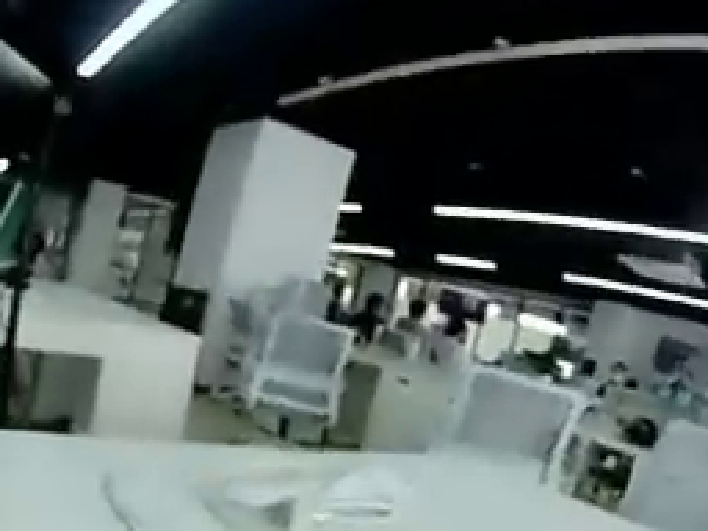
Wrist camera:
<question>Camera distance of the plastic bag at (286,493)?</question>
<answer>21.5 in</answer>
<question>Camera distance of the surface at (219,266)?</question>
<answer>189.2 in</answer>
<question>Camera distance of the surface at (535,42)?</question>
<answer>118.3 in</answer>
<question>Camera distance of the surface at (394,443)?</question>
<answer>118.5 in</answer>
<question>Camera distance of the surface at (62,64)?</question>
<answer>167.3 in</answer>
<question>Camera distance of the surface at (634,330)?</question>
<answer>167.6 in</answer>
